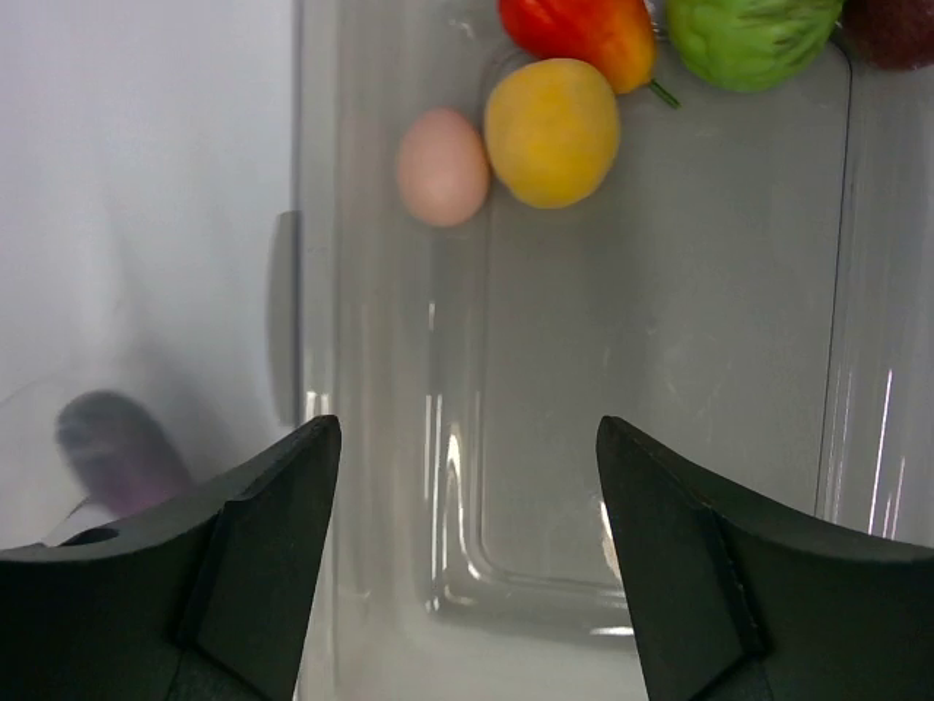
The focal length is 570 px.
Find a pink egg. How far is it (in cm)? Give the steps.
Pixel: (442, 167)
Endpoints: (443, 108), (443, 225)
Size in pixels = 225 - 108 = 117 px
True size: about 5.6 cm
Depth = focal length * true size / size in pixels = 570 * 5.6 / 117 = 27.3 cm
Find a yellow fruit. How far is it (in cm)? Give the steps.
Pixel: (552, 116)
Endpoints: (539, 63), (567, 205)
Size in pixels = sqrt((567 - 539)^2 + (205 - 63)^2) = 145 px
True size: about 6.1 cm
Depth = focal length * true size / size in pixels = 570 * 6.1 / 145 = 24.0 cm
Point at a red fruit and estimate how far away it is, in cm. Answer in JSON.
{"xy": [890, 32], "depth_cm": 23.2}
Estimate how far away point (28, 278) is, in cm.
37.0
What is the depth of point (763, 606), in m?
0.066
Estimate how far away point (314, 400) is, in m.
0.339
